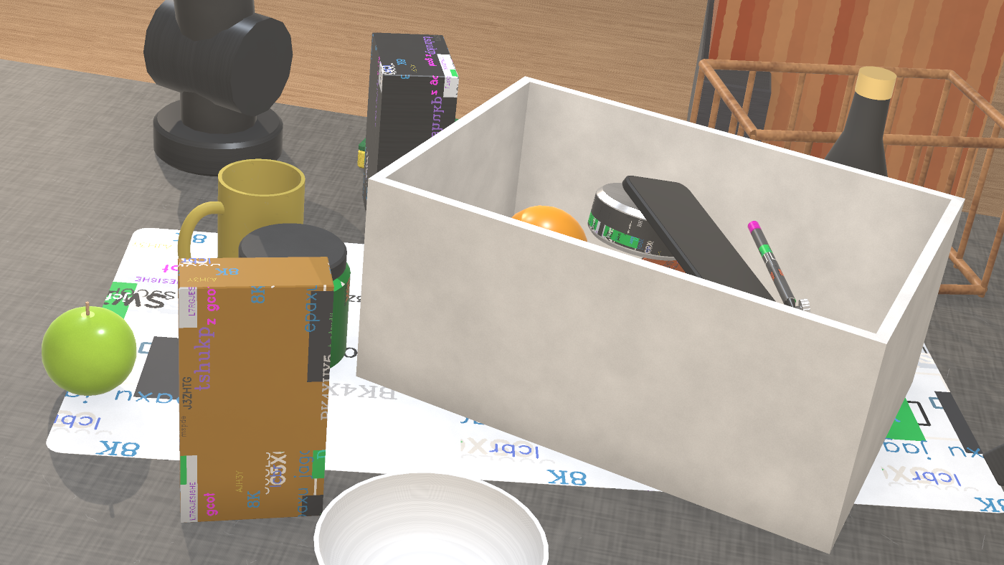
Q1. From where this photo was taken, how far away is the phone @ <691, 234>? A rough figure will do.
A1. Estimated at 107 cm.

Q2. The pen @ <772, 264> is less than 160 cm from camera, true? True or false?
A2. true

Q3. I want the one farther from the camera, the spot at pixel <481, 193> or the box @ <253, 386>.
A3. It would be the spot at pixel <481, 193>.

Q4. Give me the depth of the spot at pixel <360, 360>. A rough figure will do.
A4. I'd estimate 111 cm.

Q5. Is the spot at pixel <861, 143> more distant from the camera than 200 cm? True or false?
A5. false

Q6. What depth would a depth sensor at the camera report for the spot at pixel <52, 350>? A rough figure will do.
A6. Its depth is about 103 cm.

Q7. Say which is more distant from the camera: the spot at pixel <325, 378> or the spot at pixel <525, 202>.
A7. The spot at pixel <525, 202> is more distant.

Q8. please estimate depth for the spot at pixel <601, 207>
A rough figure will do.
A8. The depth is 112 cm.

